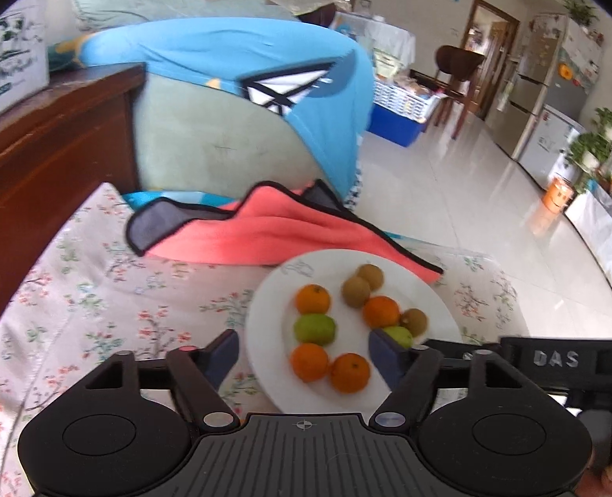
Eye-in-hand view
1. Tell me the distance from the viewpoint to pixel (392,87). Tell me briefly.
The range from the camera to pixel (392,87) is 1.435 m.
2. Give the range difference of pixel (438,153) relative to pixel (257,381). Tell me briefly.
How much farther pixel (438,153) is than pixel (257,381) from the camera: 1.519 m.
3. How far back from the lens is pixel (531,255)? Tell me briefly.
Pixel (531,255) appears at a camera distance of 1.120 m.
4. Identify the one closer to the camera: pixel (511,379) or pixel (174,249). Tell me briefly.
Comparing how far pixel (511,379) and pixel (174,249) are from the camera, the nearer is pixel (511,379).
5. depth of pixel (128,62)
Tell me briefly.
Pixel (128,62) appears at a camera distance of 0.280 m.
